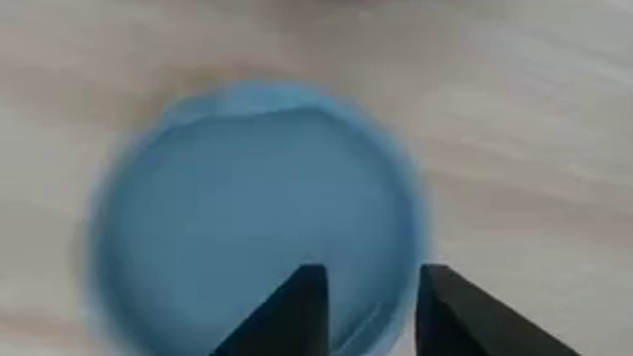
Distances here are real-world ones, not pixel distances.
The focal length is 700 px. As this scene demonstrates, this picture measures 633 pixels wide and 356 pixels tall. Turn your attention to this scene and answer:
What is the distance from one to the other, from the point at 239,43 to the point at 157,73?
22mm

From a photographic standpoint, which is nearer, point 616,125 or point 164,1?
point 164,1

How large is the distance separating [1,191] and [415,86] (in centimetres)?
11.3

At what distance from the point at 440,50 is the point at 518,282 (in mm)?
76

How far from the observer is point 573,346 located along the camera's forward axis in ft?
0.74

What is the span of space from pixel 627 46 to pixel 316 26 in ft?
0.30

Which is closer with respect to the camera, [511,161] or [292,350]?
[292,350]

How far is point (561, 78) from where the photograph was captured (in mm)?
200

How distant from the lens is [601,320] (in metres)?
0.22

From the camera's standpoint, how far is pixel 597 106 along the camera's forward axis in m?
0.20

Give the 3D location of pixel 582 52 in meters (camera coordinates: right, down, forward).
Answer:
(0.076, -0.036, 0.199)

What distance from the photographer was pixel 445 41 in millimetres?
191

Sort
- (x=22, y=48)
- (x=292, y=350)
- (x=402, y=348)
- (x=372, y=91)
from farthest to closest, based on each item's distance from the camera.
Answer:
(x=402, y=348) > (x=372, y=91) > (x=22, y=48) > (x=292, y=350)

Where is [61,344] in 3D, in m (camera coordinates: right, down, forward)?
(-0.086, 0.056, 0.233)

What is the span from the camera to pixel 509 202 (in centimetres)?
20.6

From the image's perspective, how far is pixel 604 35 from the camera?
199 mm

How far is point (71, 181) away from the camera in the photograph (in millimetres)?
180

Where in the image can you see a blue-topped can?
(254, 226)
